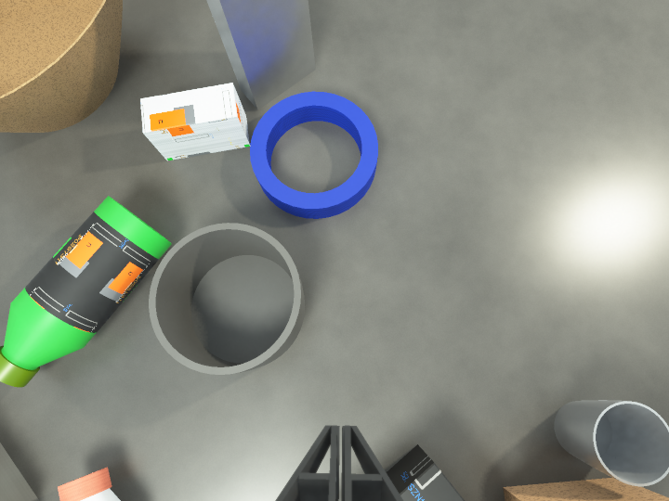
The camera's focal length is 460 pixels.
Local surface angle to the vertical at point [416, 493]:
90 deg
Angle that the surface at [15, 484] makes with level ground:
90 deg
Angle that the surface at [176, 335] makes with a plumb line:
2 deg
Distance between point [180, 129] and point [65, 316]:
15.5 cm
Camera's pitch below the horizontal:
76 deg
